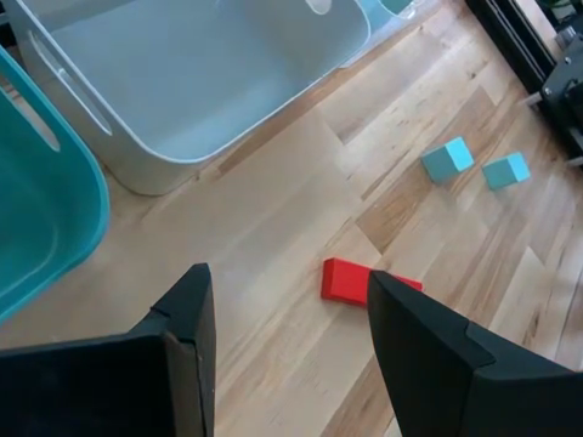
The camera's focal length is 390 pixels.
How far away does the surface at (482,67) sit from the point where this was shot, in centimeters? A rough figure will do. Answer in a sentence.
From the viewpoint of this photo, the surface at (482,67) is 49 centimeters away.
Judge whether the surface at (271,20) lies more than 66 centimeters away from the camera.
no
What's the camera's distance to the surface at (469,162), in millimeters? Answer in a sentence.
The depth of the surface at (469,162) is 374 millimeters.
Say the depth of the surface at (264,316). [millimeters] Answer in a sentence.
The surface at (264,316) sits 265 millimeters from the camera.
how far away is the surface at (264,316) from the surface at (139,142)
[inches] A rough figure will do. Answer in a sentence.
distance from the surface at (139,142) to the surface at (264,316) is roughly 6 inches
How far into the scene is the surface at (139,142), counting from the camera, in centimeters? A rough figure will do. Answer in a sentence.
The surface at (139,142) lies at roughly 17 centimeters from the camera.
